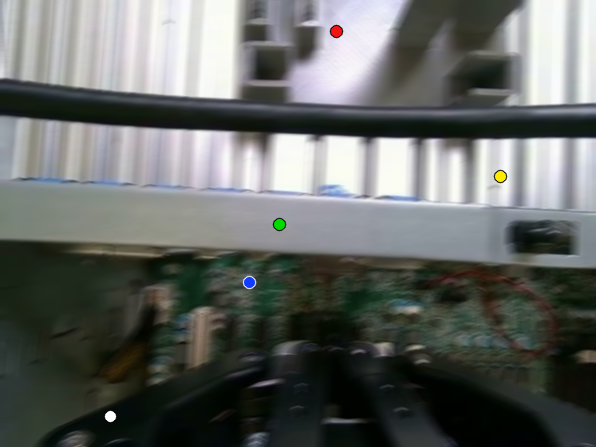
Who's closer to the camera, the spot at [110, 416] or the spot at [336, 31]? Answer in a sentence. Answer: The spot at [110, 416] is the nearer one.
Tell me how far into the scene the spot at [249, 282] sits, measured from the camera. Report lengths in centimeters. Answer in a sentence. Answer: I'd estimate 25.4 cm.
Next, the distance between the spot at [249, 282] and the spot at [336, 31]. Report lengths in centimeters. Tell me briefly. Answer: 19.8 cm
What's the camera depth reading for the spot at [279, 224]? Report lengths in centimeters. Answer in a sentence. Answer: It's 10.2 cm away.
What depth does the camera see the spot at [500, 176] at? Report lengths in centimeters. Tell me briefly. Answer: 28.2 cm, roughly.
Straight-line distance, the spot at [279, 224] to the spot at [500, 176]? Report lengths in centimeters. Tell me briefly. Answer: Estimated: 24.6 cm.
